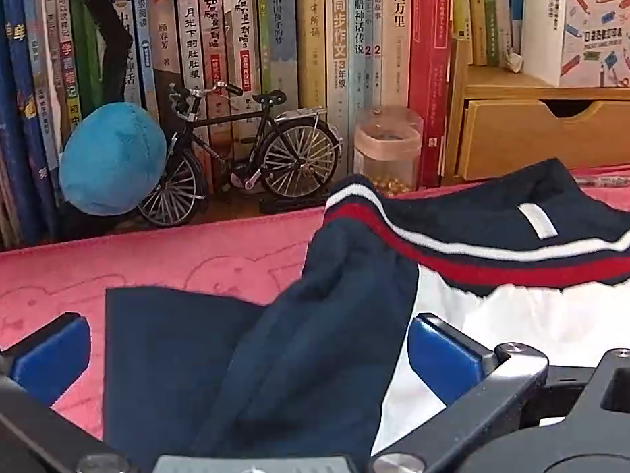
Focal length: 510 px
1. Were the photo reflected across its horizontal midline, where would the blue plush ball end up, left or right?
left
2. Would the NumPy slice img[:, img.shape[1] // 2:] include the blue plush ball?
no
